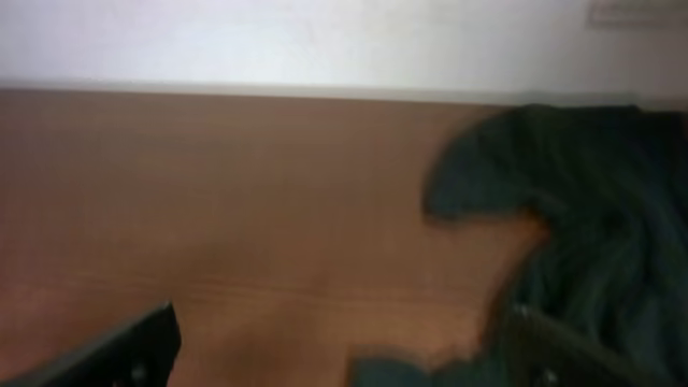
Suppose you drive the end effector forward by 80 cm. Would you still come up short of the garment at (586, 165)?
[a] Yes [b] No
b

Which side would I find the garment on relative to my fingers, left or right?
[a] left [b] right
b

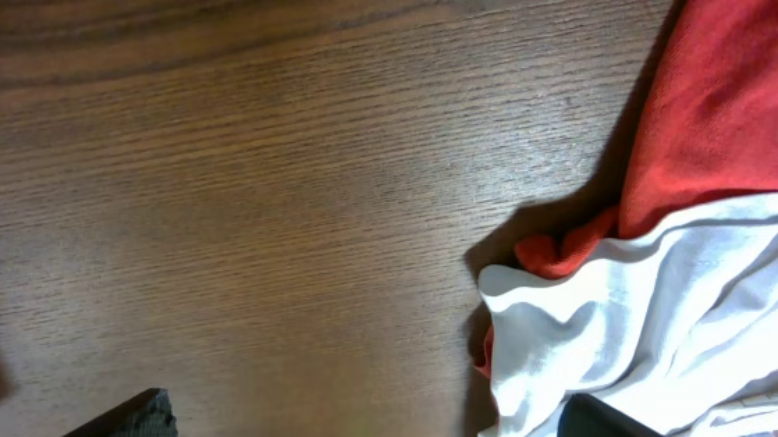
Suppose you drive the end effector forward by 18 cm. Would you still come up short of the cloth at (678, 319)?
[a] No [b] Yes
a

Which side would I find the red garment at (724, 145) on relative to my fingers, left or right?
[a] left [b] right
b

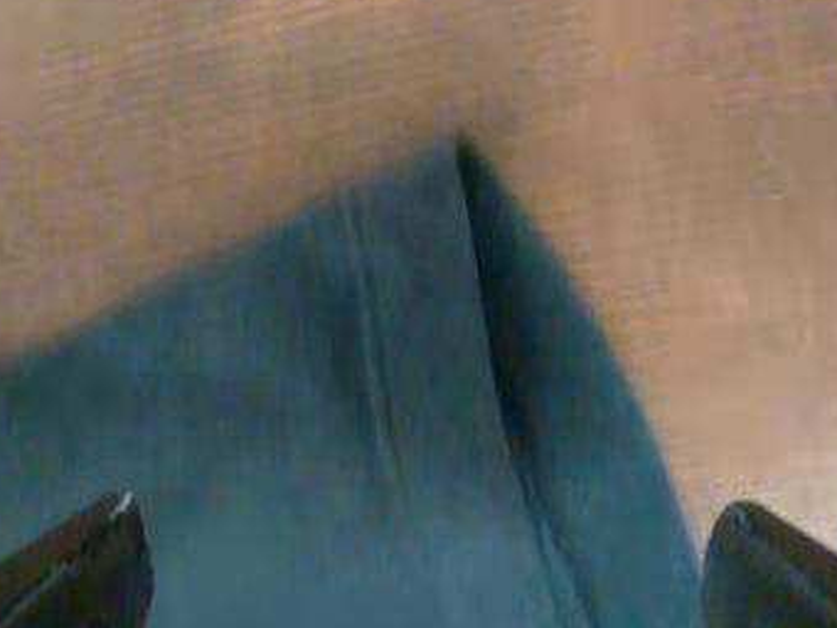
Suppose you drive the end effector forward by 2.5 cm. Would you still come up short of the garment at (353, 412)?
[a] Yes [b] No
a

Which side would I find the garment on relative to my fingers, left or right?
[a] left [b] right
a

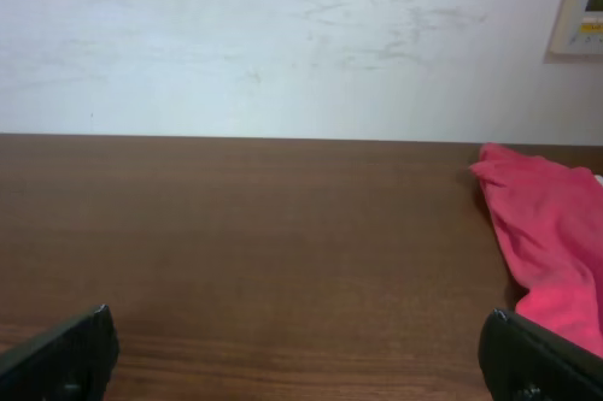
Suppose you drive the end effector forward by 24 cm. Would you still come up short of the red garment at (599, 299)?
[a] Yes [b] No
b

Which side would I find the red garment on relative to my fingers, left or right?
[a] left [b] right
b

